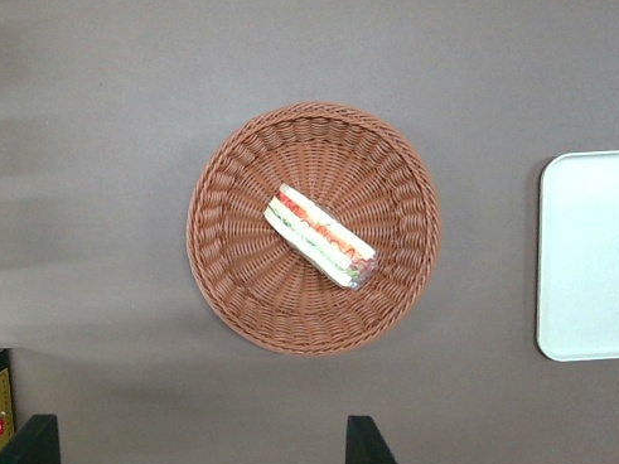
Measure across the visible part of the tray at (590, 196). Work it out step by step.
Actual span ≈ 26.5 cm
Opposite edges: (590, 153), (590, 358)
Apparent span = 358 − 153 = 205 px
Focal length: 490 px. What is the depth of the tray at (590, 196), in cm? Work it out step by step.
Depth = focal length × actual span / apparent span = 490 × 26.5 / 205 = 63.3 cm
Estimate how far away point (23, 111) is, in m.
0.603
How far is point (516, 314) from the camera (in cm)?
63.2
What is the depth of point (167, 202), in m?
0.617
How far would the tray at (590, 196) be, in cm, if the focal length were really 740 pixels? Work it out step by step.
Depth = focal length × actual span / apparent span = 740 × 26.5 / 205 = 95.7 cm
